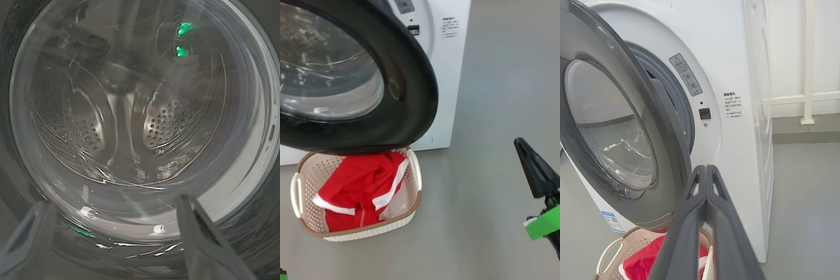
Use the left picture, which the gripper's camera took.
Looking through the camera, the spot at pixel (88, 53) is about 0.35 m away.
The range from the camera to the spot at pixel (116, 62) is 0.36 m.
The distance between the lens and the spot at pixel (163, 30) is 0.34 m.
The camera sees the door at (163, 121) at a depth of 0.39 m.
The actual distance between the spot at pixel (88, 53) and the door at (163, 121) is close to 0.12 m.
